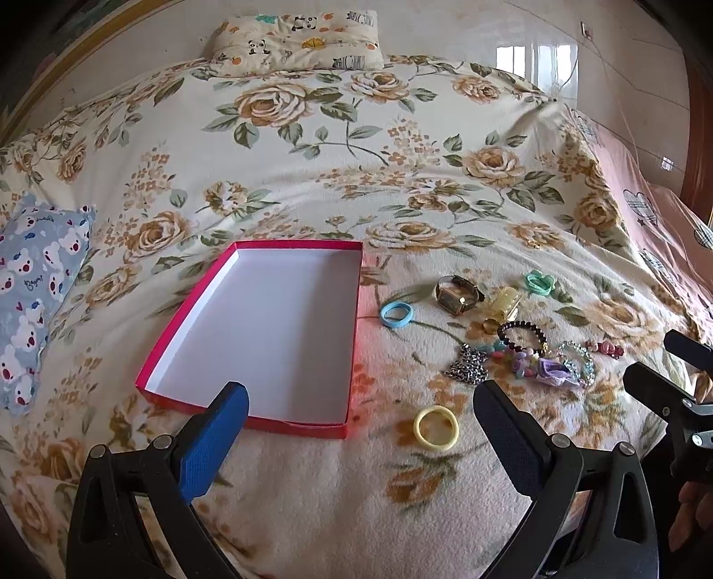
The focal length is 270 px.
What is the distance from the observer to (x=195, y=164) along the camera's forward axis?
0.476 metres

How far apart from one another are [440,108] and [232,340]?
71.5 centimetres

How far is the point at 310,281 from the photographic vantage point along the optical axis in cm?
37.3

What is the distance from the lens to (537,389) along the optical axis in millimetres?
217

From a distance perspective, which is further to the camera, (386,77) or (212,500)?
(386,77)

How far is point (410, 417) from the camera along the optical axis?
215 mm

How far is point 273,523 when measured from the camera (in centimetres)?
15.1

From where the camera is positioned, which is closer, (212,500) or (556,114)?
(212,500)

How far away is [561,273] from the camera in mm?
361

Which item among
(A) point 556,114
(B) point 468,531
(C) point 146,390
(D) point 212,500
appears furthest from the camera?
(A) point 556,114

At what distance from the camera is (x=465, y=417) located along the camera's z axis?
0.206 m

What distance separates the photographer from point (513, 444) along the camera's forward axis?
0.233 ft

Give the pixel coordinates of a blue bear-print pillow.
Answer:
[33,285]

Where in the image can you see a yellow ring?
(436,428)

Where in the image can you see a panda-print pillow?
(296, 42)

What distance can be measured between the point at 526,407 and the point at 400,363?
5.11 inches

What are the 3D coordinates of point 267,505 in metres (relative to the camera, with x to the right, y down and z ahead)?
(-0.073, 0.154, 0.162)

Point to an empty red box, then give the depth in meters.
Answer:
[178, 328], 0.277 meters

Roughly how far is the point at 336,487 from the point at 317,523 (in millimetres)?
34

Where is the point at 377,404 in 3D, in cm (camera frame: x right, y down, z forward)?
(1.3, 8.6, 23.0)

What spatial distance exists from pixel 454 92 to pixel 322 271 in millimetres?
635
